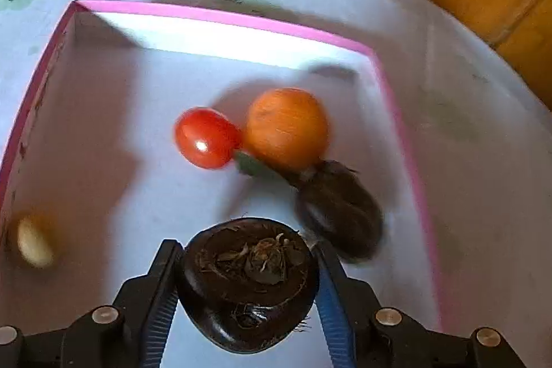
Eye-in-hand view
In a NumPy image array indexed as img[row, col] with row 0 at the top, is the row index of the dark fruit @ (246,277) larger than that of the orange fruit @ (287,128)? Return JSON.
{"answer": "yes"}
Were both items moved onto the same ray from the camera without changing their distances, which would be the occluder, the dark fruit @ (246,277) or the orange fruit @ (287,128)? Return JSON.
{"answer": "the dark fruit"}
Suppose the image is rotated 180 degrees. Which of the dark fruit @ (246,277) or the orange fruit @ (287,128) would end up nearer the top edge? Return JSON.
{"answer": "the dark fruit"}
